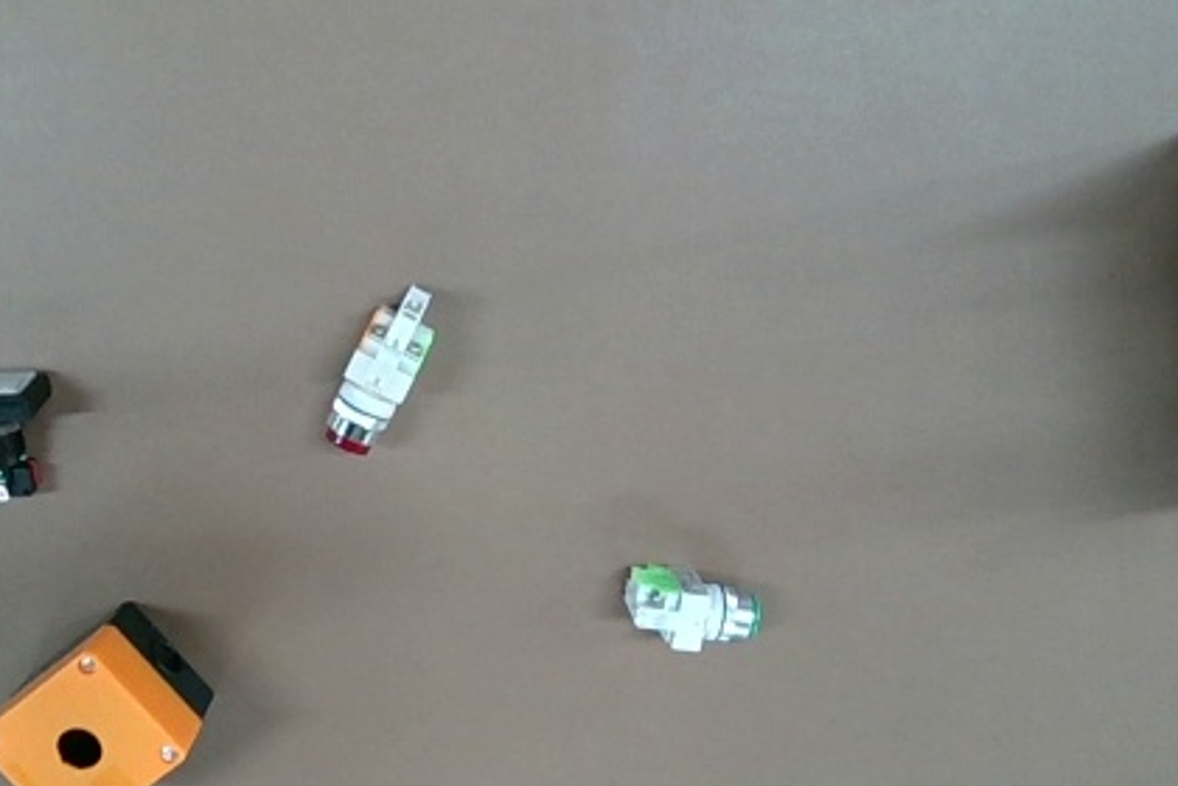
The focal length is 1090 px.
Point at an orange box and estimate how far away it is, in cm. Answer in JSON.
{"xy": [107, 722], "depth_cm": 50.9}
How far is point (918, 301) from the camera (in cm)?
52.9
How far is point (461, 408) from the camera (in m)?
0.54
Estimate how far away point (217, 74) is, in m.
0.51
